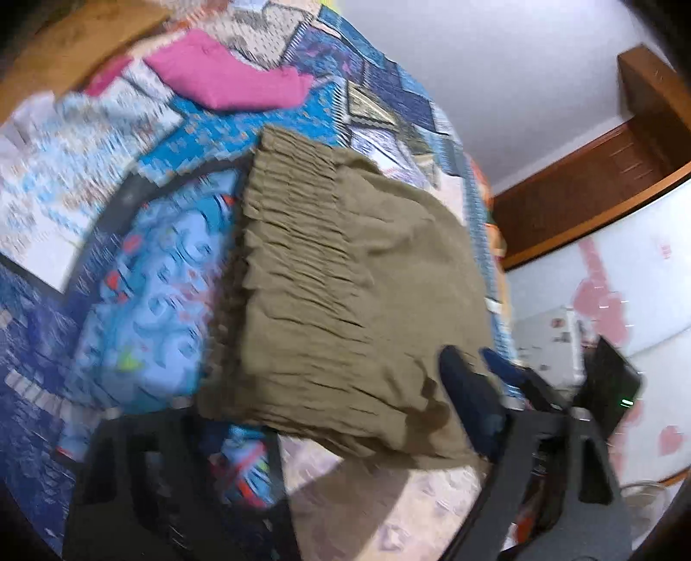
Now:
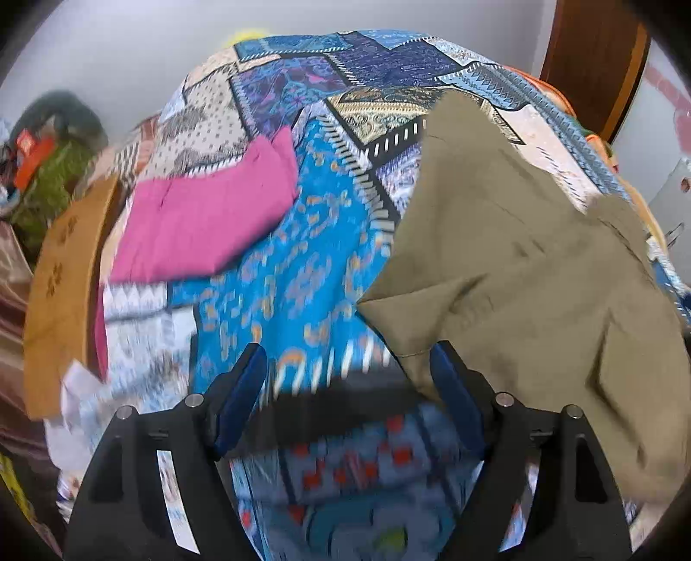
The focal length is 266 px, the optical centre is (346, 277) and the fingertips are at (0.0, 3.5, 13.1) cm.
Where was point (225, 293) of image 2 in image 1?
[212, 121]
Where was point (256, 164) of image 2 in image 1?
[283, 77]
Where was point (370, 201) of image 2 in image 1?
[339, 131]
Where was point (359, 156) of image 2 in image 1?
[344, 115]
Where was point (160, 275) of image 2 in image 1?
[176, 83]
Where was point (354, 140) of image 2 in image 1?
[346, 107]
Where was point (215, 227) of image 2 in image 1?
[231, 88]
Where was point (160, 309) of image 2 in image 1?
[161, 100]
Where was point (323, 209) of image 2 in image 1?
[309, 121]
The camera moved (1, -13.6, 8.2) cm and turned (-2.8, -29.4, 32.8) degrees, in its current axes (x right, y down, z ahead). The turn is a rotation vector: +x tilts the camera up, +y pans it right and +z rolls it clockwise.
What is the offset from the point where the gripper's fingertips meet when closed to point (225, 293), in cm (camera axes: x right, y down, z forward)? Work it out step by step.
Same point in image 1: (212, 121)
Lens distortion: too large to triangulate
Depth by eye ≈ 22.7 cm
Right of the camera ≈ -11.2 cm
Down from the camera ≈ 1.4 cm
Offset = (right, down, depth) − fingertips = (-11.2, 1.4, 22.7) − (0.0, 3.5, 13.1) = (-11.2, -2.1, 9.6) cm
Between the fingers? no
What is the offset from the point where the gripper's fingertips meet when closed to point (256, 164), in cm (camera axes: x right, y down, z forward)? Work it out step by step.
Same point in image 1: (283, 77)
Lens distortion: too large to triangulate
Depth by eye ≈ 26.7 cm
Right of the camera ≈ -10.2 cm
Down from the camera ≈ -12.8 cm
Offset = (right, down, depth) − fingertips = (-10.2, -12.8, 26.7) − (0.0, 3.5, 13.1) = (-10.2, -16.3, 13.6) cm
Between the fingers? no
